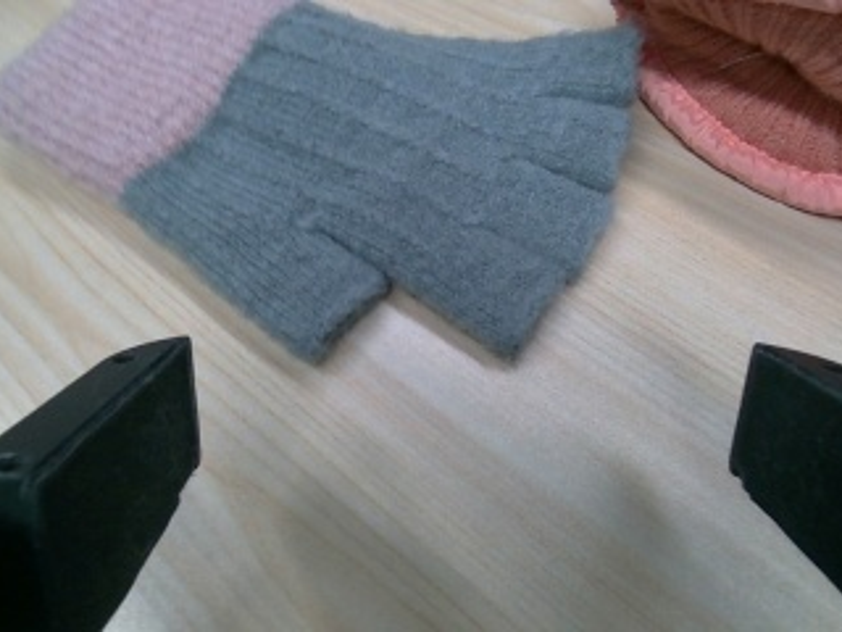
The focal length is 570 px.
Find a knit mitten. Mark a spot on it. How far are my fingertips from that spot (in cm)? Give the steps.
Where the fingertips would meet: pixel (452, 349), depth ~ 11.2 cm
Knit mitten: pixel (343, 154), depth ~ 14.5 cm
Forward = object depth - fingertip depth = 14.5 - 11.2 = 3.3 cm
Right of the fingertips ~ -2.5 cm
Down from the fingertips ~ -4.7 cm
Total distance = sqrt(forward**2 + right**2 + down**2) = sqrt(3.3**2 + (-2.5)**2 + (-4.7)**2) = 6.3 cm
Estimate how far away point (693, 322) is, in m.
0.13
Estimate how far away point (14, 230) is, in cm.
14.6
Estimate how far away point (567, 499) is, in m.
0.11
